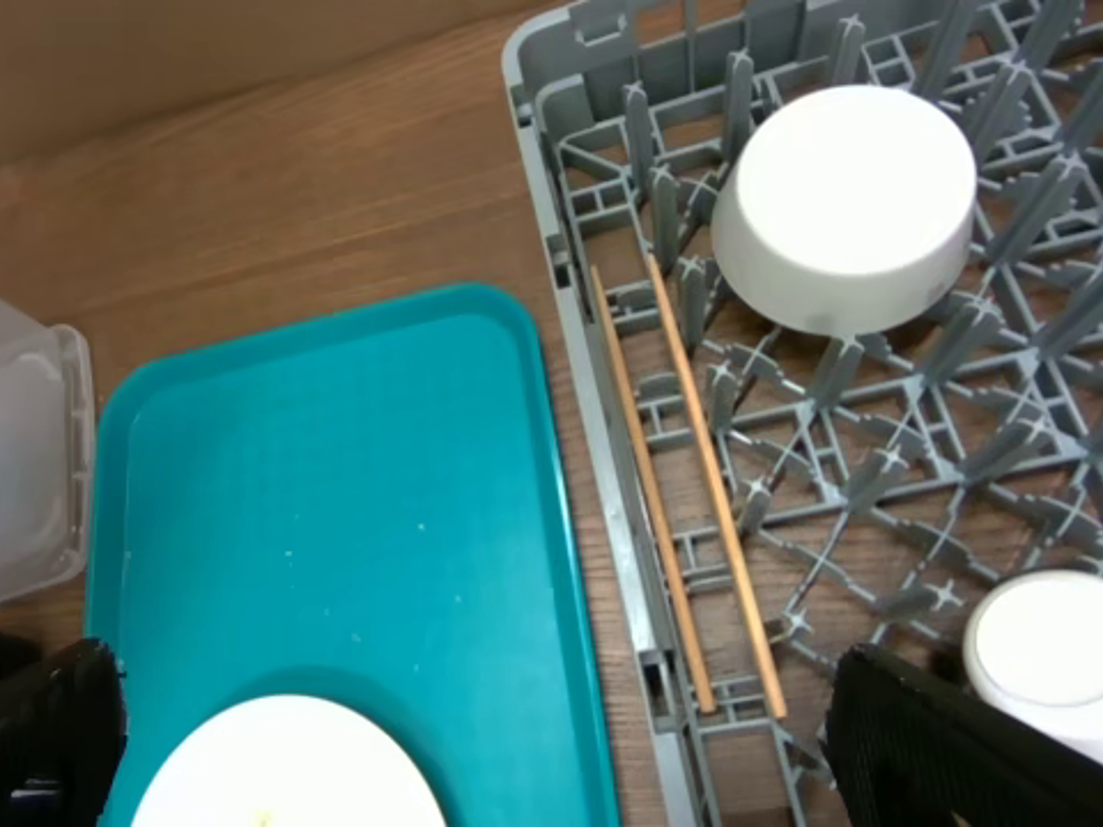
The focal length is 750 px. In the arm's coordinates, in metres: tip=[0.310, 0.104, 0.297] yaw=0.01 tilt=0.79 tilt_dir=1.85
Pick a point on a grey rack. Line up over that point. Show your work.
Grey rack: pixel (957, 451)
Spot straight below the gripper: (629, 667)
Error right in the image ~ 0.160 m
Error up in the image ~ 0.098 m
Image right, in the arm's axes = (cos(yaw), sin(yaw)) = (cos(0.01), sin(0.01)) = (1.000, 0.010)
Image up, in the arm's axes = (-sin(yaw), cos(yaw)) = (-0.010, 1.000)
Move = error right * image right + error up * image up = 0.160 * (1.000, 0.010) + 0.098 * (-0.010, 1.000) = (0.159, 0.100) m
Target = tip + move = (0.310, 0.104) + (0.159, 0.100) = (0.469, 0.204) m
Length of the move = sqrt(0.159**2 + 0.100**2) = 0.188 m
Lined up before moving (within 0.02 m)? 0.188 >= 0.02, so no
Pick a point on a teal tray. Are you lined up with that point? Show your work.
Teal tray: pixel (334, 552)
Spot straight below the gripper: (629, 667)
Error right in the image ~ -0.167 m
Error up in the image ~ 0.063 m
Image right, in the arm's axes = (cos(yaw), sin(yaw)) = (cos(0.01), sin(0.01)) = (1.000, 0.010)
Image up, in the arm's axes = (-sin(yaw), cos(yaw)) = (-0.010, 1.000)
Move = error right * image right + error up * image up = -0.167 * (1.000, 0.010) + 0.063 * (-0.010, 1.000) = (-0.168, 0.061) m
Target = tip + move = (0.310, 0.104) + (-0.168, 0.061) = (0.142, 0.165) m
Length of the move = sqrt((-0.168)**2 + 0.061**2) = 0.179 m
Lined up (within 0.02 m)? 0.179 >= 0.02, so no
